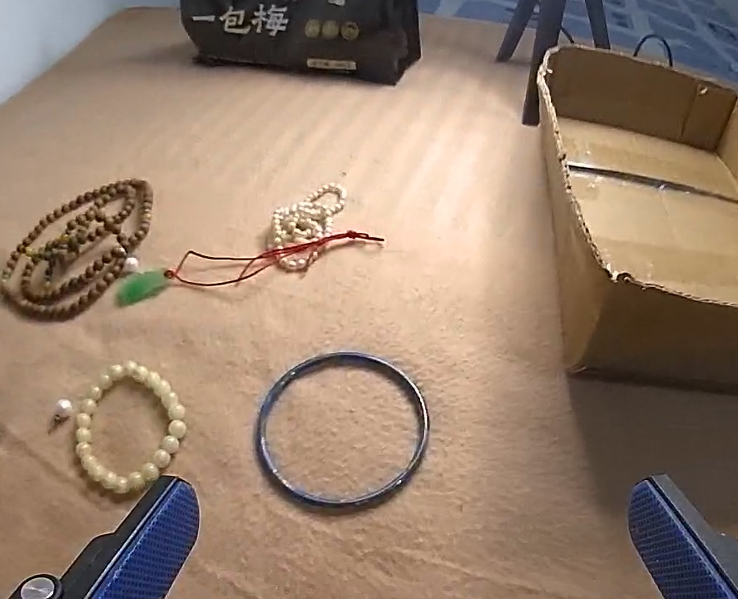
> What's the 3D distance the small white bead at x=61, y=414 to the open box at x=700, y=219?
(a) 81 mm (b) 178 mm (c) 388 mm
c
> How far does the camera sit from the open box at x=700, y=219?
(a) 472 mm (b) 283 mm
b
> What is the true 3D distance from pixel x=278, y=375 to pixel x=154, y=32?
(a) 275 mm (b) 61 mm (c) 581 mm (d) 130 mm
c
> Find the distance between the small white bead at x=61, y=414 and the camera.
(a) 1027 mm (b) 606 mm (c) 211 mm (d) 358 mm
c
